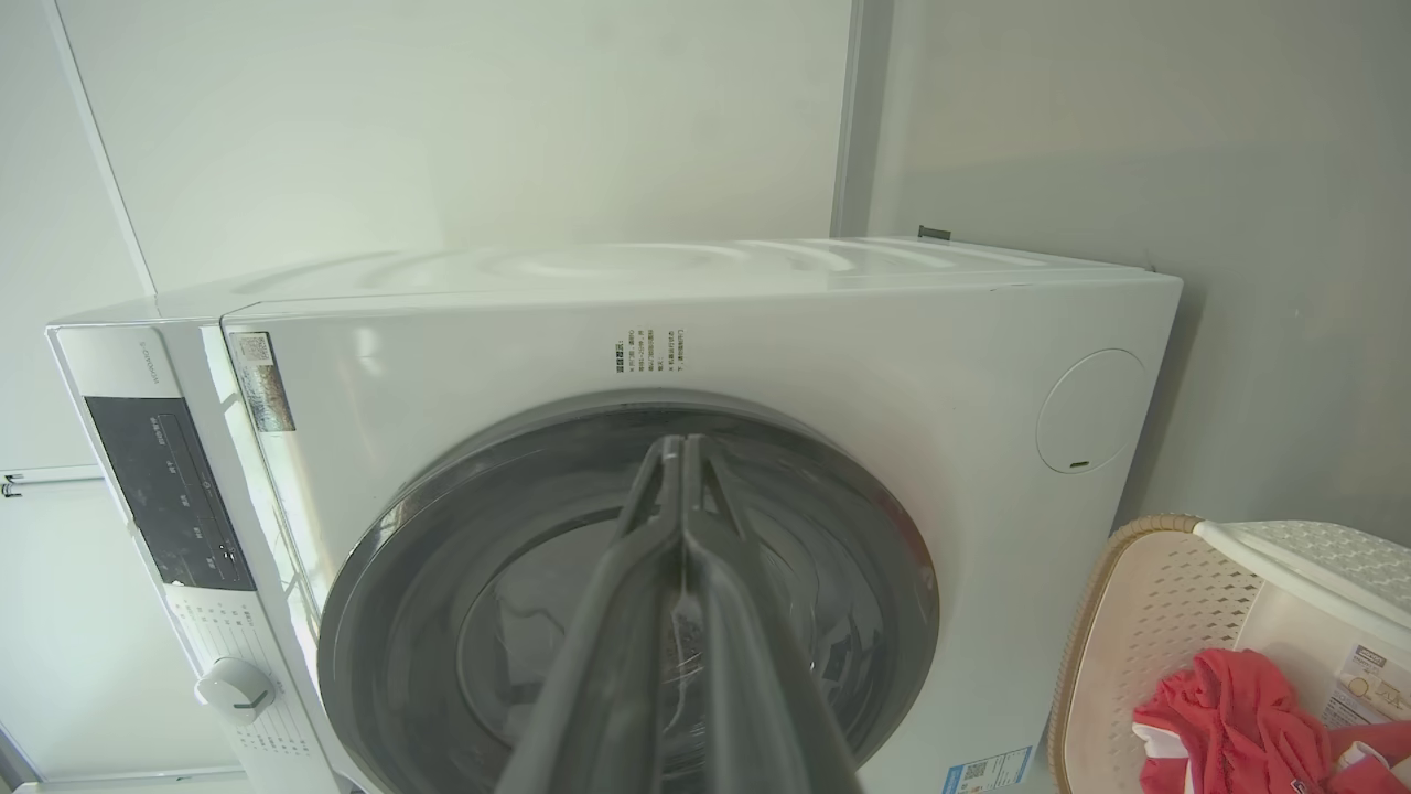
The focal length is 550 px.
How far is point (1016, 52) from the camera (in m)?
0.642
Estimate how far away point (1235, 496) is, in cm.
42.6
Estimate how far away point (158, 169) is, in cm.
79.5
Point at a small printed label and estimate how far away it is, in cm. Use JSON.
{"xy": [648, 351], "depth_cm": 37.9}
